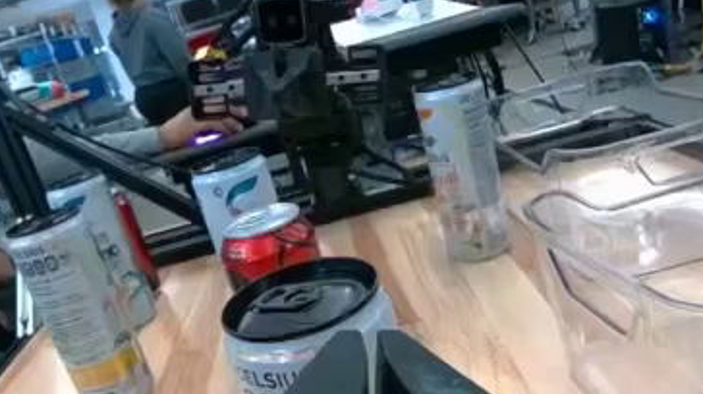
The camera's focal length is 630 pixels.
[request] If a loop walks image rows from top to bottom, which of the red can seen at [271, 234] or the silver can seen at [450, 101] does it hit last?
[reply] the red can
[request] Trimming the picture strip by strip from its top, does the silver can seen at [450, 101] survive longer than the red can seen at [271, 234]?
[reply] no
